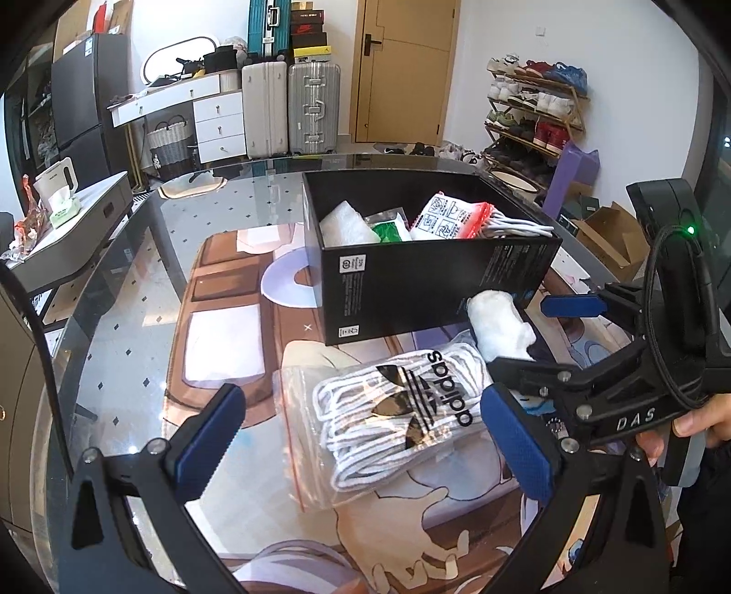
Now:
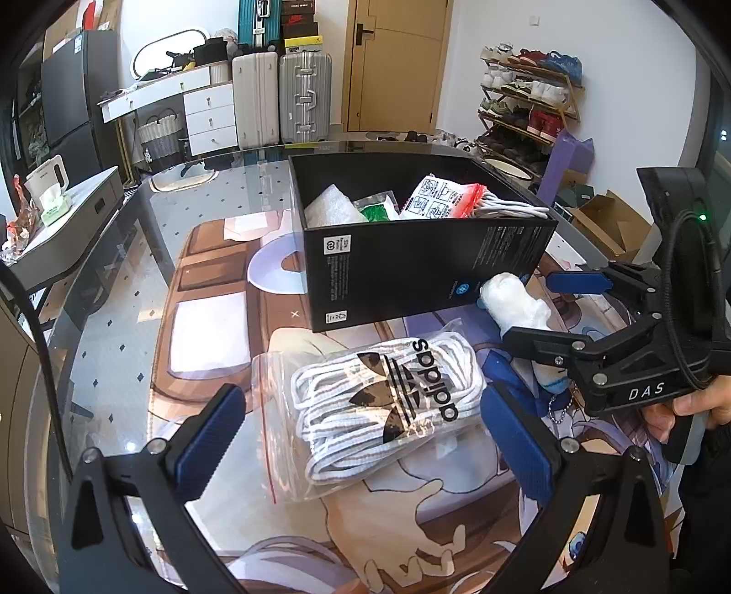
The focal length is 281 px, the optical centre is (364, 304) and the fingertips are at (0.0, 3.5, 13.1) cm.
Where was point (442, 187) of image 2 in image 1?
[451, 205]
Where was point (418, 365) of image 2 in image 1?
[434, 375]
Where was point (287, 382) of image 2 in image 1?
[309, 395]
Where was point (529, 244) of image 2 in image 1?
[534, 262]
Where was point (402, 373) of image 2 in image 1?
[419, 383]
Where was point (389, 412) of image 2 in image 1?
[409, 420]
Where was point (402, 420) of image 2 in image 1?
[422, 427]
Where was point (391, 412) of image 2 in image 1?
[411, 420]
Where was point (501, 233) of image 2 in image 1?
[507, 251]
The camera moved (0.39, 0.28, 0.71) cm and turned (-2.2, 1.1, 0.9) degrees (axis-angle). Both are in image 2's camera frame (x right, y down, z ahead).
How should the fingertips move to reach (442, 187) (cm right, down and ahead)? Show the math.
In image 1: (451, 205)
Lens distortion: small
Without the rotation = (451, 205) rotated by (2.2, -1.1, -0.9) degrees = (445, 192)
Disparity in y = 192 - 187 = 5 px, too small to triangulate
Depth by eye: about 19.3 cm
Right of the camera: about 5.9 cm
Down from the camera: about -8.8 cm
Offset = (right, down, depth) - fingertips = (5.9, -8.8, 19.3) - (0.0, 3.5, 13.1) = (5.9, -12.3, 6.2) cm
Would the fingertips close on that exact spot? no
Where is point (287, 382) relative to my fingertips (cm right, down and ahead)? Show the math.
In image 1: (309, 395)
Lens distortion: too large to triangulate
Depth by eye: about 13.7 cm
Right of the camera: about -4.0 cm
Down from the camera: about 4.0 cm
Offset = (right, down, depth) - fingertips = (-4.0, 4.0, 13.7) - (0.0, 3.5, 13.1) = (-4.0, 0.5, 0.6) cm
Would the fingertips close on that exact spot? maybe
